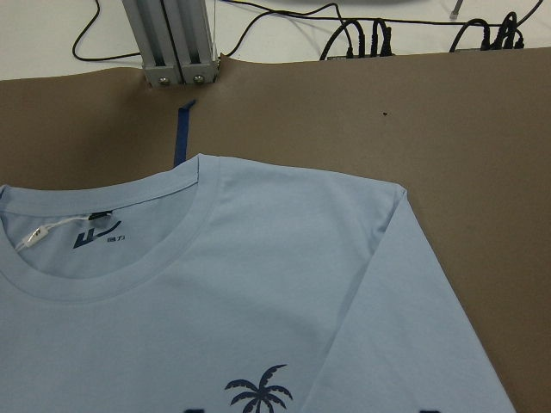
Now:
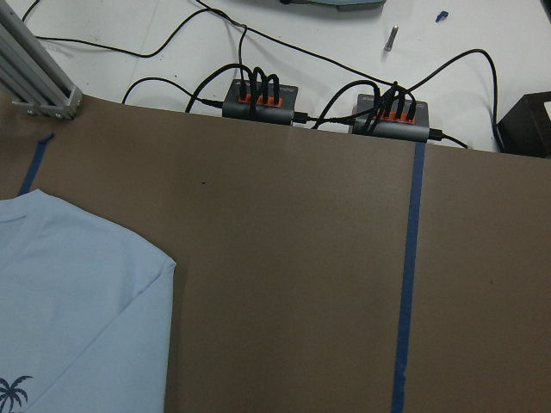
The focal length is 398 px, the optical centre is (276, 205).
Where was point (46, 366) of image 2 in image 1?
[301, 343]
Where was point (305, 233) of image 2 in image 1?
[523, 135]
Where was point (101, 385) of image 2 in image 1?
[387, 346]
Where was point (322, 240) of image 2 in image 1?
[545, 138]
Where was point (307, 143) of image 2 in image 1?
[475, 61]
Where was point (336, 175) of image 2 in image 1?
[519, 82]
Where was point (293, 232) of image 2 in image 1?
[510, 137]
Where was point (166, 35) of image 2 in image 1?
[235, 38]
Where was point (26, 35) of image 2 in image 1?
out of view
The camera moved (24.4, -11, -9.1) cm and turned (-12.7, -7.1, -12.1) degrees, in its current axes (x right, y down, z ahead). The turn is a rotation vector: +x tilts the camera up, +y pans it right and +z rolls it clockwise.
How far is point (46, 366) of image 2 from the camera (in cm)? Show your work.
Match in image 1: (301, 343)
Lens distortion: small
Corrected for the turn = (301, 343) rotated by (12.7, 7.1, 12.1) degrees = (329, 258)
Disparity in x = 329 - 46 = 283 px
Pixels from centre = 329 - 276 = 53 px
Depth = (focal length · move right - pixels from centre · move ahead) / disparity = (398 · 24.4 - 53 · (-9.1)) / 283 = (9711.2 - (-482.3)) / 283 = 10193.5 / 283 = 36.0 cm
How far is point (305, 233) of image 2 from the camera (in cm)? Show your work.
Match in image 1: (523, 135)
Lens distortion: small
Corrected for the turn = (523, 135) rotated by (12.7, 7.1, 12.1) degrees = (635, 97)
Disparity in x = 635 - 305 = 330 px
Pixels from centre = 635 - 276 = 359 px
Depth = (focal length · move right - pixels from centre · move ahead) / disparity = (398 · 24.4 - 359 · (-9.1)) / 330 = (9711.2 - (-3266.9)) / 330 = 12978.1 / 330 = 39.3 cm
